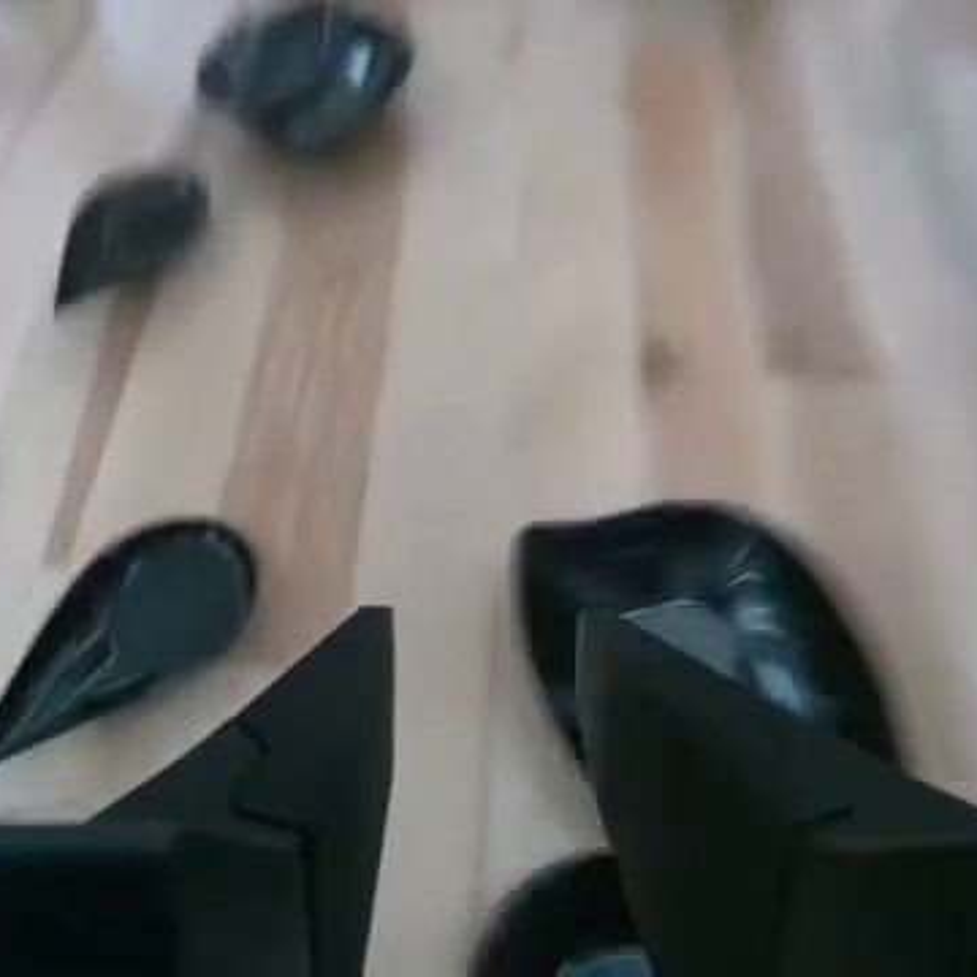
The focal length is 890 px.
- Quick sanity check: is the leaf-shaped plate at x=139, y=221 closer than 20 centimeters to the end effector tips?
a: No
b: Yes
- a
- Camera view: the glossy black teardrop mini plate at x=150, y=614 left or right of the gripper?
a: right
b: left
- b
- How far is the glossy black teardrop mini plate at x=150, y=614 beyond where the jaws currently end, along the gripper axis?
a: 23.0 centimeters
b: 12.7 centimeters
- b
